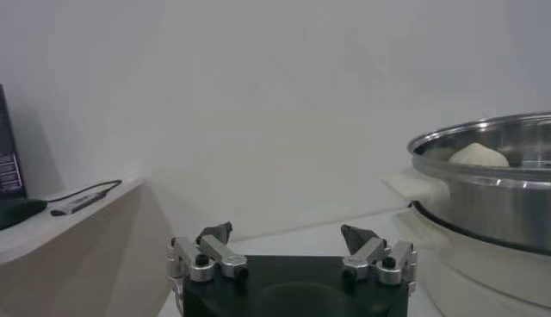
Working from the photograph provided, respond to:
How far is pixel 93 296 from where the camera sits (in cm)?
74.0

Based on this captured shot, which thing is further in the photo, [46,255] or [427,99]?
[46,255]

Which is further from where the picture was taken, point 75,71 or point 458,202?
point 75,71

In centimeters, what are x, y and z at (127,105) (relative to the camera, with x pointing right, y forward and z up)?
(-34.1, 64.4, 12.4)

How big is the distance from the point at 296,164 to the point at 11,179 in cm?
62.5

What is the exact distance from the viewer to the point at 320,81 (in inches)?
24.85

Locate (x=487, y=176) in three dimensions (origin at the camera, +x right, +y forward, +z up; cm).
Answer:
(19.0, 25.2, -1.5)

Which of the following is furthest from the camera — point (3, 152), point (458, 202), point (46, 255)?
point (46, 255)

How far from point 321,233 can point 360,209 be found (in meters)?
0.12

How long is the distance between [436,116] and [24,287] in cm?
111.1

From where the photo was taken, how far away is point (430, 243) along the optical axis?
31.8 centimetres

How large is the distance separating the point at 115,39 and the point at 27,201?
0.37m

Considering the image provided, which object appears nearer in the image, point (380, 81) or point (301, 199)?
point (380, 81)

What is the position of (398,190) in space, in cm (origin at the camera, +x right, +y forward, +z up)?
(13.6, 31.6, -3.5)

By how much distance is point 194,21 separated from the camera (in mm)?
609

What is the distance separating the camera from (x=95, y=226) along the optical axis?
2.298 feet

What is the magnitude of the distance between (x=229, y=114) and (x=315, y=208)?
302mm

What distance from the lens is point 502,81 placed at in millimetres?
626

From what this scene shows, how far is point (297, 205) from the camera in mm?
687

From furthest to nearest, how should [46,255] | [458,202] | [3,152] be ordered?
1. [46,255]
2. [3,152]
3. [458,202]

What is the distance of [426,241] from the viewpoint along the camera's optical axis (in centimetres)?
32.0

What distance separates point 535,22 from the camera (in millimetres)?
602

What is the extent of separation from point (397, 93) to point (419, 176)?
363 millimetres
